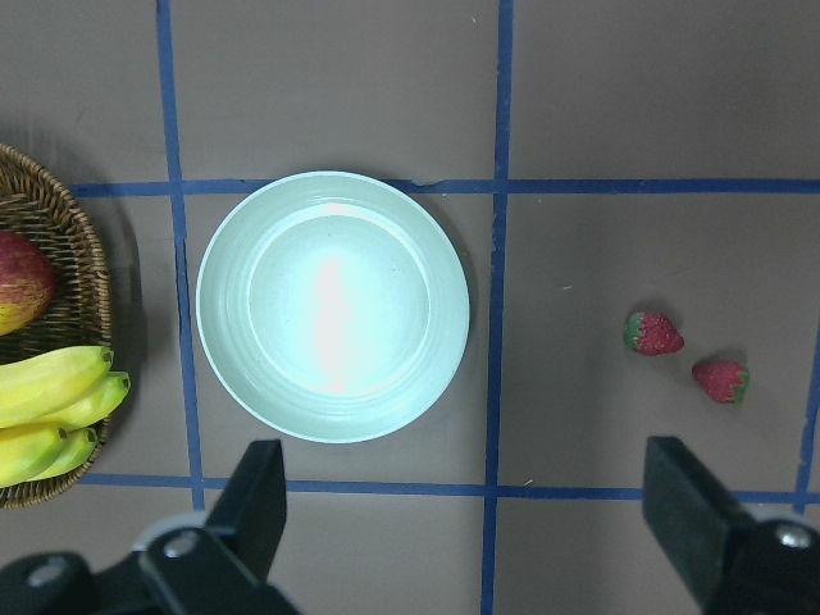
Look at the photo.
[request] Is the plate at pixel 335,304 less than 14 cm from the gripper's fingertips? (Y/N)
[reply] N
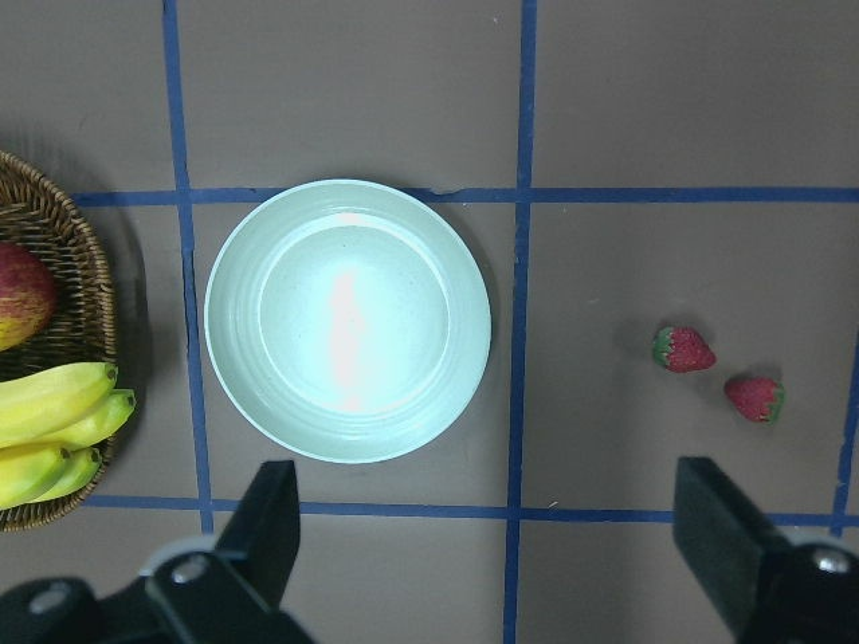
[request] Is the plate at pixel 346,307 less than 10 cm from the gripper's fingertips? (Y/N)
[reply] N
